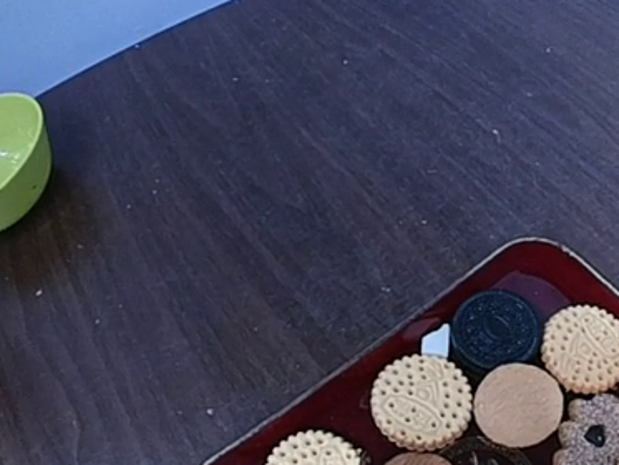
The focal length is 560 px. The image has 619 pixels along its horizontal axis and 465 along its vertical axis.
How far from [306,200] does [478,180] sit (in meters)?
0.108

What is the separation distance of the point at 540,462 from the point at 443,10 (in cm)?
36.8

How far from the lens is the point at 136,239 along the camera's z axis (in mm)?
346

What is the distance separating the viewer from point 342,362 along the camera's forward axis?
0.284m

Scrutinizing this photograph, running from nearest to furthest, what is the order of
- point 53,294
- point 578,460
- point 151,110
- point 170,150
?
point 578,460, point 53,294, point 170,150, point 151,110

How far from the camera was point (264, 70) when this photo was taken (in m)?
0.426

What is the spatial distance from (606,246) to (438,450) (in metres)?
0.156

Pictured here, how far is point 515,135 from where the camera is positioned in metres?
0.356

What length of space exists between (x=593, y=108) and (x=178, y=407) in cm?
33.7

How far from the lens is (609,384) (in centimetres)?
23.9

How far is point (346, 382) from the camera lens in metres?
0.263

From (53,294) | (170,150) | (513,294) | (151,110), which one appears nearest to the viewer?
(513,294)

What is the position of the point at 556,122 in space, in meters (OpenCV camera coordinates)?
(0.170, -0.077, 0.359)

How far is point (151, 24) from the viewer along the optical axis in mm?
531

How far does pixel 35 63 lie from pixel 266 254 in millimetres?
345

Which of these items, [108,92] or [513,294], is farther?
[108,92]

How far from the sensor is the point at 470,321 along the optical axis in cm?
26.9

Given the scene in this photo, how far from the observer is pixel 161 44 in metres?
0.468

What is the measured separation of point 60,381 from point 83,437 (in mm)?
38

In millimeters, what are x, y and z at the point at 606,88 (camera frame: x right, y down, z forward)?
(222, -109, 374)

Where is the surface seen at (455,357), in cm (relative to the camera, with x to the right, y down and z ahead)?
(7.1, 6.2, 26.8)

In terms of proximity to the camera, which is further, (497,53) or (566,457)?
(497,53)

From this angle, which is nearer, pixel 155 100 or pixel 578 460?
pixel 578 460
